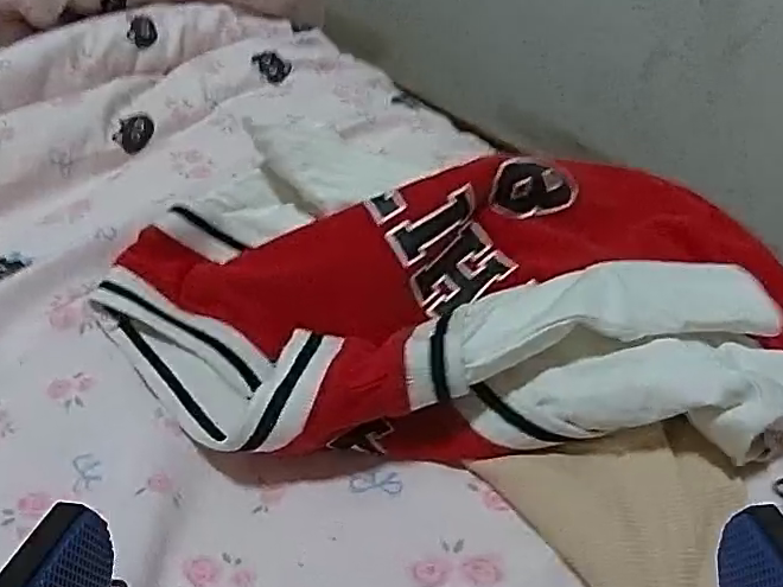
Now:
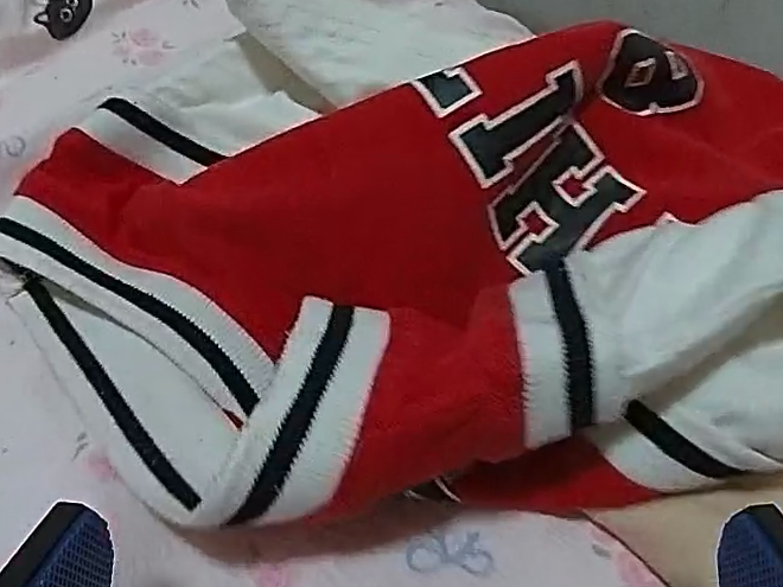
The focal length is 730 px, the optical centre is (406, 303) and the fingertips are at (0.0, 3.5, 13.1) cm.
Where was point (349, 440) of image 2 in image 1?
[310, 403]
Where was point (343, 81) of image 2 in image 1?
[328, 198]
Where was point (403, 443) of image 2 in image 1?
[339, 404]
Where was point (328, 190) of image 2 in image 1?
[310, 268]
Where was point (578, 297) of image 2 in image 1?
[448, 326]
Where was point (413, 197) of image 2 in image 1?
[360, 272]
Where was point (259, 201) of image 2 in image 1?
[269, 274]
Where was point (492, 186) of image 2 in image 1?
[412, 266]
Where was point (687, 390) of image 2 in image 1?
[520, 384]
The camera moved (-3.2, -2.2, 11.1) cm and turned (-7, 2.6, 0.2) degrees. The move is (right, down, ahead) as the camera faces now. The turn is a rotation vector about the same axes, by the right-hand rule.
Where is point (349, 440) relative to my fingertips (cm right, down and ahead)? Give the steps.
Match in image 1: (310, 403)
Lens distortion: small
Corrected for the turn = (310, 403) rotated by (7, -2.6, -0.2) degrees = (277, 314)
Parallax in y = 314 − 440 = -126 px
Pixels from centre = 314 − 303 = 11 px
Depth = (focal length × move down − pixels from centre × move ahead) / parallax = (730 × (-2.2) − 11 × 11.1) / (-126) = (-1606 − 122.1) / (-126) = -1728.1 / (-126) = 13.7 cm
Right of the camera = (x − centre x) × depth / focal length = (349 − 406) × 13.7 / 730 = -1.1 cm
Down from the camera = (y − centre y) × depth / focal length = (440 − 303) × 13.7 / 730 = 2.6 cm
From the fingertips = (right, down, depth) − fingertips = (-1.1, 2.6, 13.7) − (0.0, 3.5, 13.1) = (-1.1, -0.9, 0.6) cm
Is that point where the fingertips would close? maybe
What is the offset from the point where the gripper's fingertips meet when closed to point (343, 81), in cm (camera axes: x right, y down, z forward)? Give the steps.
Match in image 1: (328, 198)
Lens distortion: small
Corrected for the turn = (328, 198) rotated by (7, -2.6, -0.2) degrees = (291, 104)
Parallax in x = 291 − 343 = -52 px
Pixels from centre = 291 − 406 = -115 px
Depth = (focal length × move right − pixels from centre × move ahead) / parallax = (730 × (-3.2) − (-115) × 11.1) / (-52) = (-2336 − (-1276.5)) / (-52) = -1059.5 / (-52) = 20.4 cm
Right of the camera ≈ -1.8 cm
Down from the camera ≈ -6.4 cm
From the fingertips = (right, down, depth) − fingertips = (-1.8, -6.4, 20.4) − (0.0, 3.5, 13.1) = (-1.8, -9.9, 7.3) cm
Is that point where the fingertips would close? no
